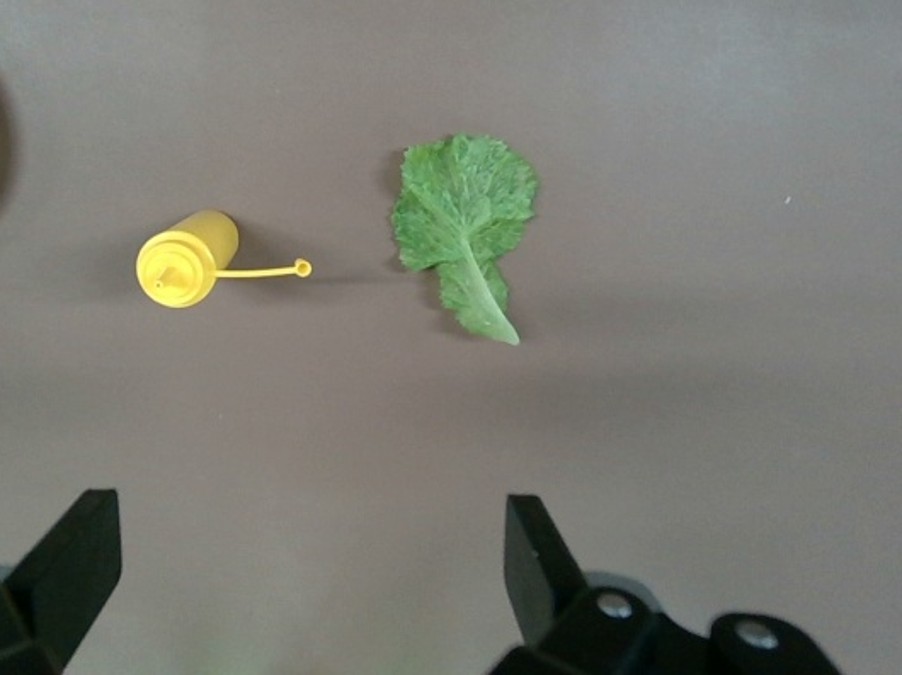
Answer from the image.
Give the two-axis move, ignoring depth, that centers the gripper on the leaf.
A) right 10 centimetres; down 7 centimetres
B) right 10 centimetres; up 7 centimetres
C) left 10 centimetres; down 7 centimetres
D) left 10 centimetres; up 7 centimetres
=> B
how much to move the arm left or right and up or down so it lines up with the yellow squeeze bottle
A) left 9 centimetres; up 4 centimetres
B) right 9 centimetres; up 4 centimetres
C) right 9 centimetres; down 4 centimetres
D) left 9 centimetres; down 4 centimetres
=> A
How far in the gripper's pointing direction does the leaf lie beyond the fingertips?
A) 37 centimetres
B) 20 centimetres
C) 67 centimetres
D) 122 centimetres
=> A
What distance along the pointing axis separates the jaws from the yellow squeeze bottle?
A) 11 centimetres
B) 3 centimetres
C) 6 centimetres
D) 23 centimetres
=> D
